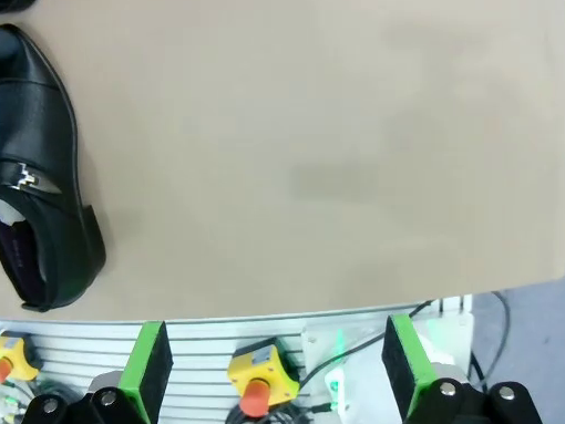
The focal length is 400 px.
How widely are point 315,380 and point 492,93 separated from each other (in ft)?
1.48

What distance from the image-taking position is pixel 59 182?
309 millimetres

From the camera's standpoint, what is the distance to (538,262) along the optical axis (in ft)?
1.11

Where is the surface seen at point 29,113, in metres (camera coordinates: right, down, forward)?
(-0.217, -0.085, 0.291)

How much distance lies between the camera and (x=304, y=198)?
0.34 metres

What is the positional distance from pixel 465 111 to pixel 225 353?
1.550ft

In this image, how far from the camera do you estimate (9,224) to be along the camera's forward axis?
30.1cm

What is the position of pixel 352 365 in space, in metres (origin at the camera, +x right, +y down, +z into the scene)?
(0.095, 0.205, 0.506)

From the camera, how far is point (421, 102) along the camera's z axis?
30.2 cm

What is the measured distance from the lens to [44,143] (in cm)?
30.0

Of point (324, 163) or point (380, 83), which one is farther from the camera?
point (324, 163)

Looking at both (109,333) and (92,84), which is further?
(109,333)

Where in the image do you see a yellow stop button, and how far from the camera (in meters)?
(256,365), 0.510 meters

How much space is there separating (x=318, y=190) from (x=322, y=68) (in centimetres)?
10.1

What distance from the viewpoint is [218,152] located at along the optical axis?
33.3cm

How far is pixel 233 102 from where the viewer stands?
318mm

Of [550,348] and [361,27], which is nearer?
[361,27]

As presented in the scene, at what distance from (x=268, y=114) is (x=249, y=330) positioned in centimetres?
34.8
